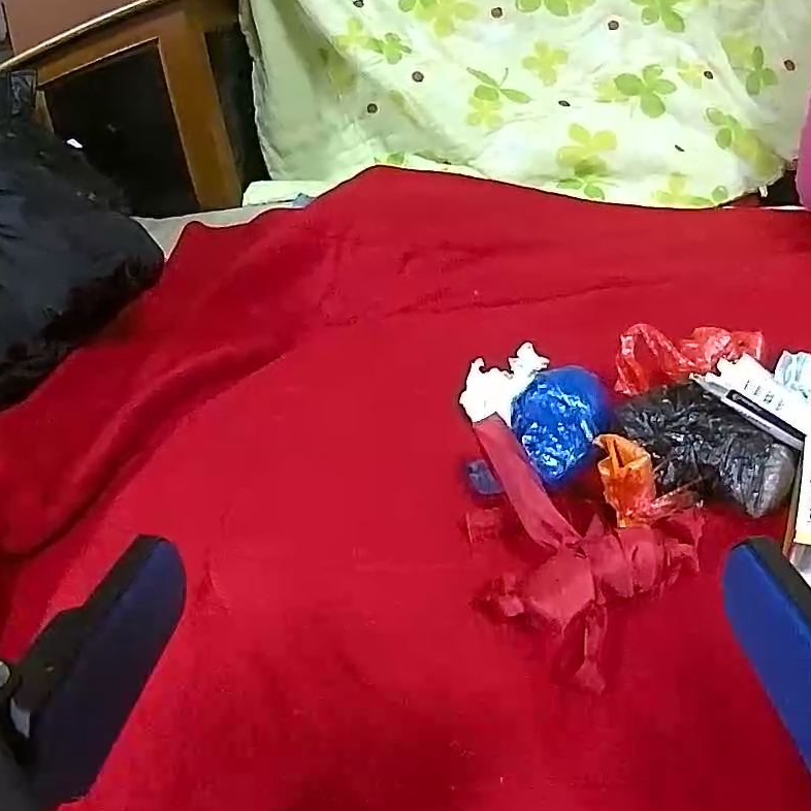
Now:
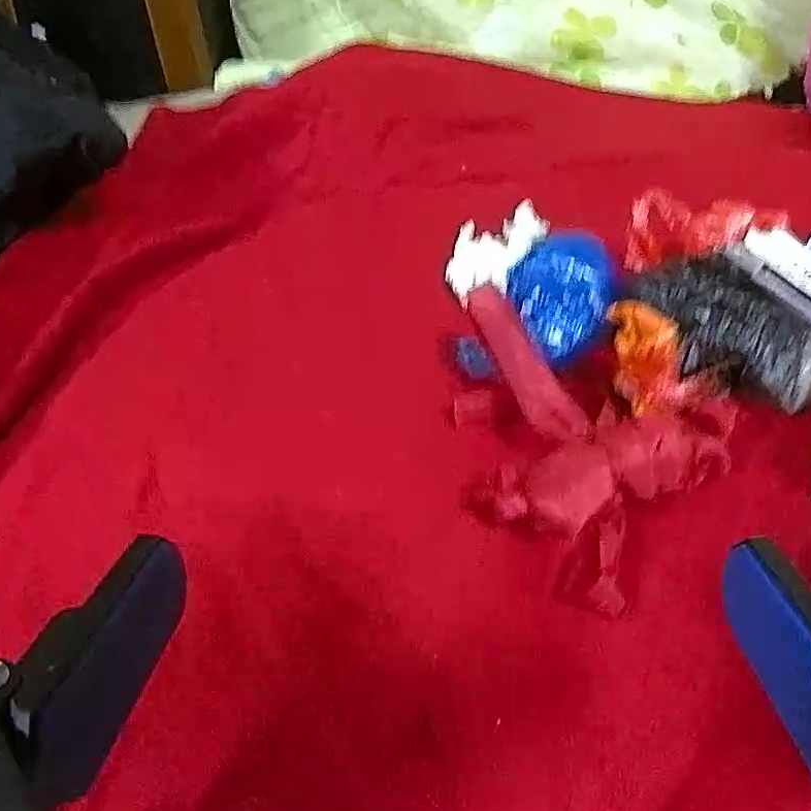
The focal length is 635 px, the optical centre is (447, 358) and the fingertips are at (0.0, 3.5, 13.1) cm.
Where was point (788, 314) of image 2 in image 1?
[753, 432]
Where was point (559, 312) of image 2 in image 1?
[554, 441]
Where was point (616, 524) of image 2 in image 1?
[599, 619]
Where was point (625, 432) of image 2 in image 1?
[608, 543]
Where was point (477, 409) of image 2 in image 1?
[486, 523]
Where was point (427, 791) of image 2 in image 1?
out of view
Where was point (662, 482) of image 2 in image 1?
[639, 583]
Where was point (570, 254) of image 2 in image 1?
[564, 390]
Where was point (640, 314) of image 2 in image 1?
[620, 443]
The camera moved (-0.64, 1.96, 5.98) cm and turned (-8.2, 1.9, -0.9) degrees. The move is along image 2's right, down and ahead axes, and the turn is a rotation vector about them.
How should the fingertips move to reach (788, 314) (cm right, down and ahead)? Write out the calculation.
Same point in image 1: (753, 432)
Lens distortion: too large to triangulate
Depth by eye ≈ 29.9 cm
Right of the camera ≈ 18.0 cm
Down from the camera ≈ -2.3 cm
Offset = (right, down, depth) - fingertips = (18.0, -2.3, 29.9) - (0.0, 3.5, 13.1) = (18.0, -5.8, 16.8) cm
Would closing now pinch that exact spot? no
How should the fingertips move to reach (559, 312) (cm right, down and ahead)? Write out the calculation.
Same point in image 1: (554, 441)
Lens distortion: small
Corrected for the turn = (554, 441) rotated by (8.2, -1.9, 0.9) degrees = (531, 351)
Shift in y = 351 - 312 = 39 px
Pixels from centre = 351 - 358 = -7 px
Depth = (focal length · move down - pixels from centre · move ahead) / shift = (635 · 1.96 - (-7) · 5.98) / 39 = (1244.6 - (-41.86)) / 39 = 1286.46 / 39 = 33.0 cm
Right of the camera = (x - centre x) · depth / focal length = (559 - 447) · 33.0 / 635 = 5.8 cm
Down from the camera = (y - centre y) · depth / focal length = (312 - 358) · 33.0 / 635 = -2.4 cm
Offset = (right, down, depth) - fingertips = (5.8, -2.4, 33.0) - (0.0, 3.5, 13.1) = (5.8, -5.9, 19.9) cm
Would closing now pinch that exact spot? no
